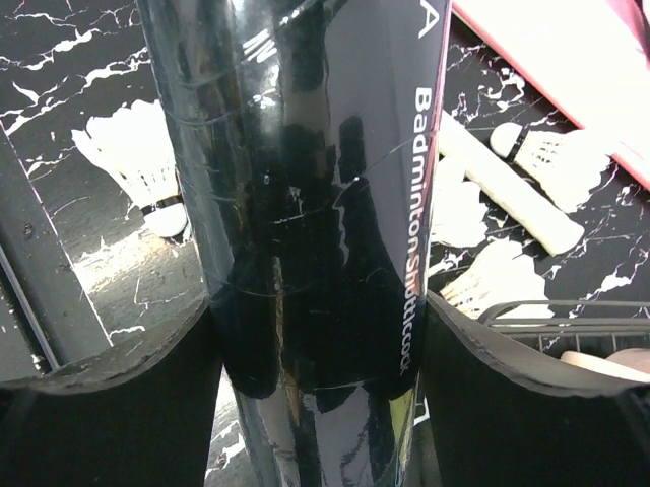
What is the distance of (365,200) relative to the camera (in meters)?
0.09

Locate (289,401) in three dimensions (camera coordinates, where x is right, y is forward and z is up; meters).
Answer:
(-0.011, 0.111, -0.043)

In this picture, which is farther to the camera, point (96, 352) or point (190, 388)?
point (96, 352)

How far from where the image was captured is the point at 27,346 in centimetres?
25.7

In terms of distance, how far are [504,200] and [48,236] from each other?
1.101 ft

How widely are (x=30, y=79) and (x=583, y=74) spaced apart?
44.6cm

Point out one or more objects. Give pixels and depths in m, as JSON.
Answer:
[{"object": "long black tube", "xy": [315, 203], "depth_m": 0.083}]

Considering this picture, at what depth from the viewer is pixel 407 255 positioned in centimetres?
9.9

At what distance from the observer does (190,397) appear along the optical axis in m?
0.10

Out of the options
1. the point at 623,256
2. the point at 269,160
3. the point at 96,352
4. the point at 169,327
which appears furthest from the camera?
the point at 623,256

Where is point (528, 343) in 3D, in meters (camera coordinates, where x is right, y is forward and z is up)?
(0.150, 0.297, -0.072)

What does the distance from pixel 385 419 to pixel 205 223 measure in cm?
7.9

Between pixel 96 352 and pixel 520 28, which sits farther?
pixel 520 28

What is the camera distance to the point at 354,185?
0.272 feet

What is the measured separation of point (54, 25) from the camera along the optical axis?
0.986ft

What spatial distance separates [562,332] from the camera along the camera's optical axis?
0.30m

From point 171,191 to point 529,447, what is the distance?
9.99 inches

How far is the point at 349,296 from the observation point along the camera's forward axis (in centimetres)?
9.5
